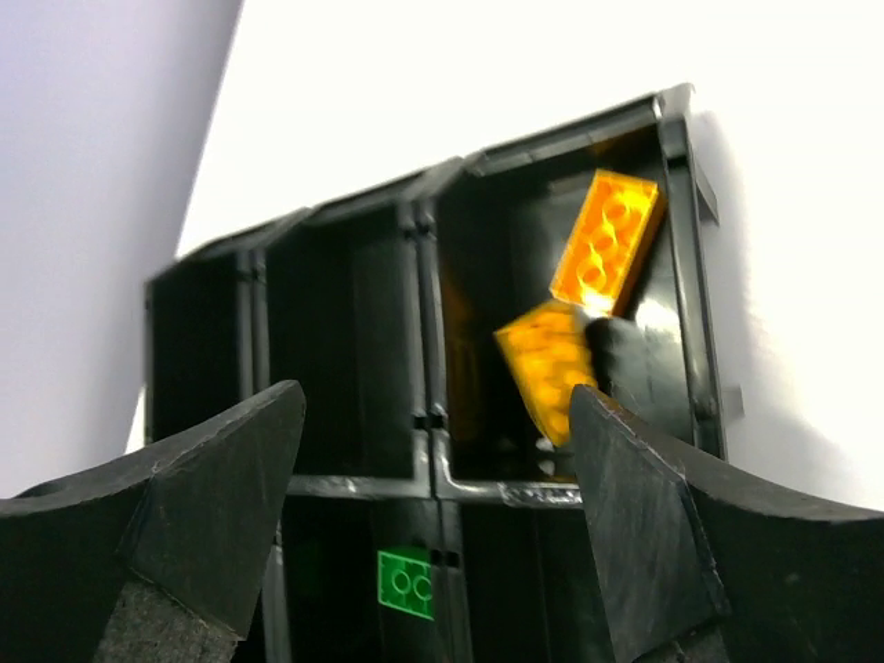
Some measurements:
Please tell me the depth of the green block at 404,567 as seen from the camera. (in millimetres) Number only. 324
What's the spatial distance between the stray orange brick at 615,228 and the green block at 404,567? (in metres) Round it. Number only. 0.23
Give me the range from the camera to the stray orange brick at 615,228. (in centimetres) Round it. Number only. 26
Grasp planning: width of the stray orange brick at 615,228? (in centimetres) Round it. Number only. 4
